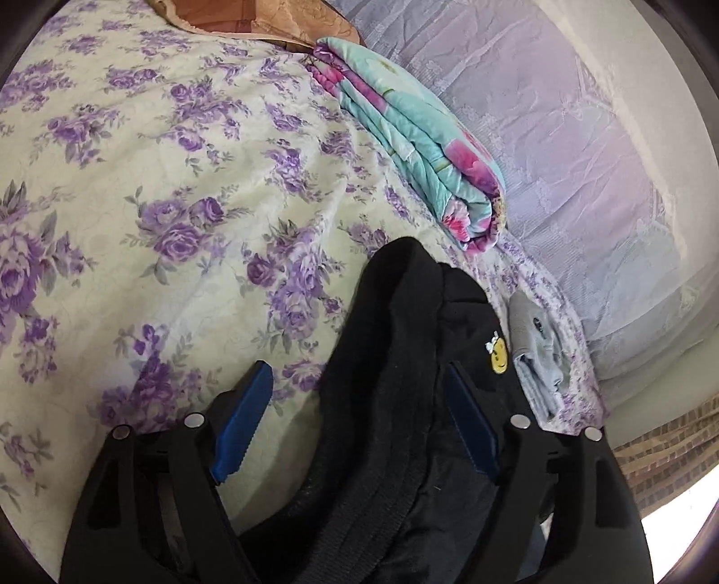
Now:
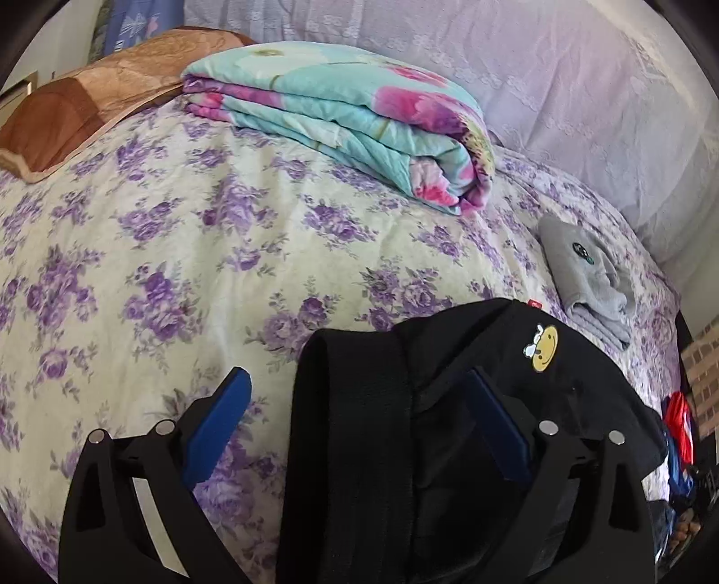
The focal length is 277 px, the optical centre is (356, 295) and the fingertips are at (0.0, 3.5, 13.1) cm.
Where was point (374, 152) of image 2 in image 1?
[430, 178]
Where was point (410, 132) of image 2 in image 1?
[460, 178]
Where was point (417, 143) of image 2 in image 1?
[462, 187]
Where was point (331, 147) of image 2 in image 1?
[401, 159]
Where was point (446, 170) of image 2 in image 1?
[471, 215]
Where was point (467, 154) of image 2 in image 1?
[490, 211]
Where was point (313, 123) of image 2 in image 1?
[399, 136]
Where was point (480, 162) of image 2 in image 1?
[497, 220]
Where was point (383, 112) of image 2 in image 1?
[450, 155]
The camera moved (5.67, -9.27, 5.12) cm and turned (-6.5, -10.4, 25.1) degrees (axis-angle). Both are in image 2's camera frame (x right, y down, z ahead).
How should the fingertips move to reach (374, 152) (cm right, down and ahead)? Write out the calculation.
Same point in image 1: (430, 178)
Lens distortion: too large to triangulate
Depth by eye ≈ 26.6 cm
Right of the camera ≈ 1.9 cm
Down from the camera ≈ -15.2 cm
Offset = (right, down, depth) − fingertips = (1.9, -15.2, 26.6) − (0.0, 3.5, 13.1) = (1.9, -18.7, 13.5) cm
Between the fingers? no
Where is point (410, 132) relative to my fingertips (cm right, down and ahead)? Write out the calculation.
Same point in image 1: (460, 178)
Lens distortion: too large to triangulate
Depth by eye ≈ 25.2 cm
Right of the camera ≈ 5.7 cm
Down from the camera ≈ -17.2 cm
Offset = (right, down, depth) − fingertips = (5.7, -17.2, 25.2) − (0.0, 3.5, 13.1) = (5.7, -20.7, 12.1) cm
Between the fingers? no
